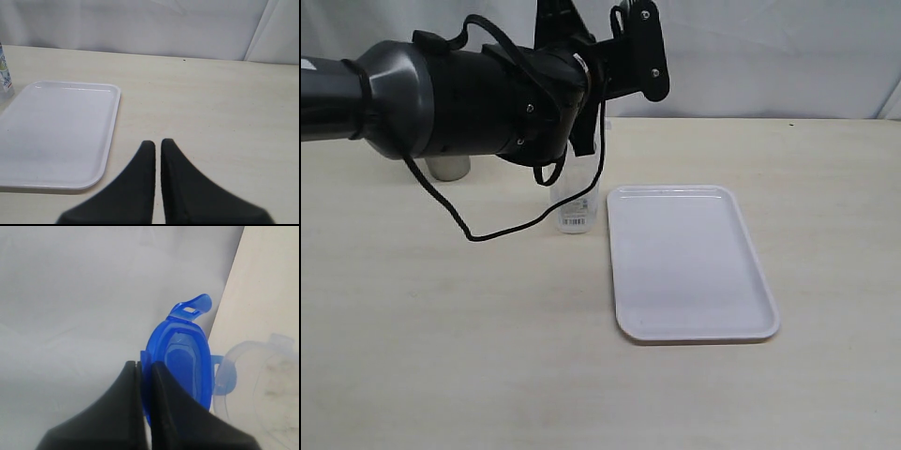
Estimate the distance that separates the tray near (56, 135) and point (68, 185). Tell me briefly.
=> Somewhere around 0.11 m.
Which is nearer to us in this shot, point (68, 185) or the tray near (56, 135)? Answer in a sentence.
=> The nearer one is point (68, 185).
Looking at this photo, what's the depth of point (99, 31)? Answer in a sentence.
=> The depth is 0.66 m.
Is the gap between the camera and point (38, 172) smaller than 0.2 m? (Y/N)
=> N.
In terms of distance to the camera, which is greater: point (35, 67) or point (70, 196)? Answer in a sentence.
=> My answer is point (35, 67).
